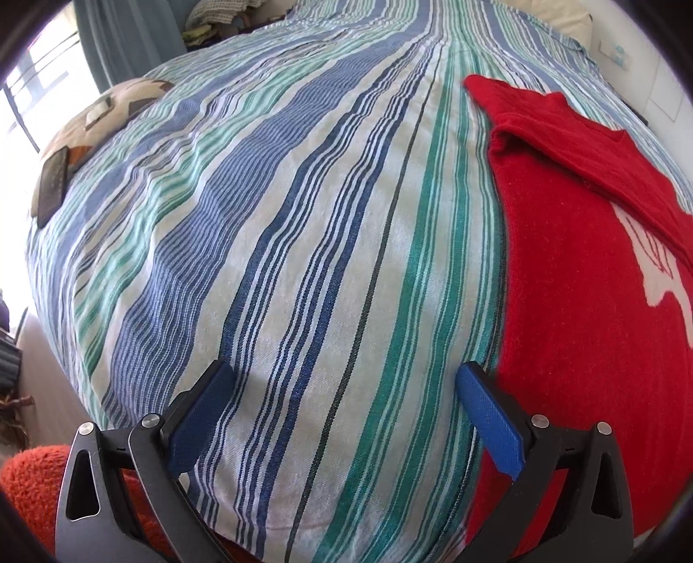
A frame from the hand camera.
Query: From this vantage point, how far off is point <388, 88>? Tell me briefly.
Result: Point <388, 88> has a depth from the camera of 21.8 cm.
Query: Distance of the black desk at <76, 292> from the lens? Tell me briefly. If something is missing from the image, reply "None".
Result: None
Query: Locate the striped bedspread with one point. If something is missing from the image, reply "None".
Result: <303, 238>
Query: what is distance of point <164, 255> to the camera
Tell me briefly.
Result: From the lens, point <164, 255> is about 14.2 cm away.
